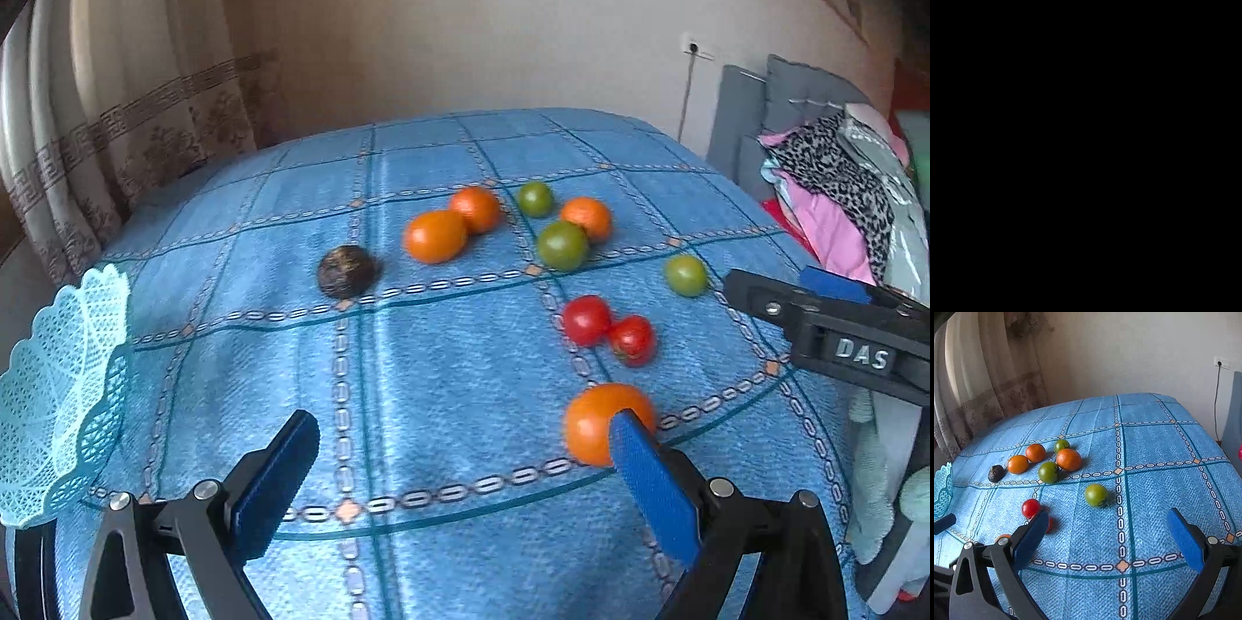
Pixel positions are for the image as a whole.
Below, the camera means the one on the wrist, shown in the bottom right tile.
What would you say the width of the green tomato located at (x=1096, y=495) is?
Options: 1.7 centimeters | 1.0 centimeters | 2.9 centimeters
2.9 centimeters
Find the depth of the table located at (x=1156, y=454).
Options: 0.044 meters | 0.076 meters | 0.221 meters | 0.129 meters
0.221 meters
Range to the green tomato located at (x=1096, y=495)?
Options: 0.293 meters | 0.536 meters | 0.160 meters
0.160 meters
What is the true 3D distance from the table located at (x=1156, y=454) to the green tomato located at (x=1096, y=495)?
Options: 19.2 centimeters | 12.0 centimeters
12.0 centimeters
